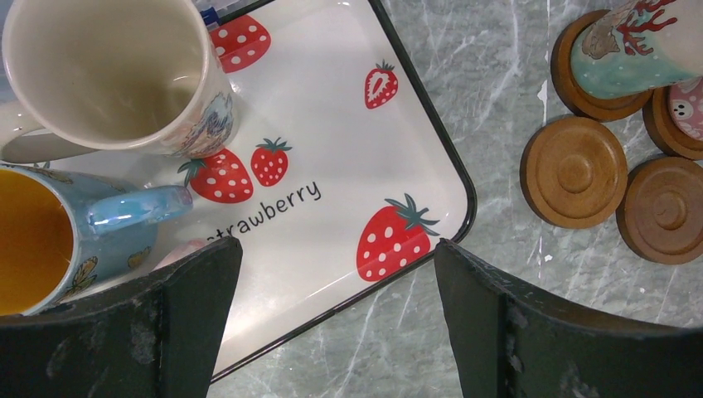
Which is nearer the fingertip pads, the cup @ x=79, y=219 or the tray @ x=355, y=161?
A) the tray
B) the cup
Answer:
B
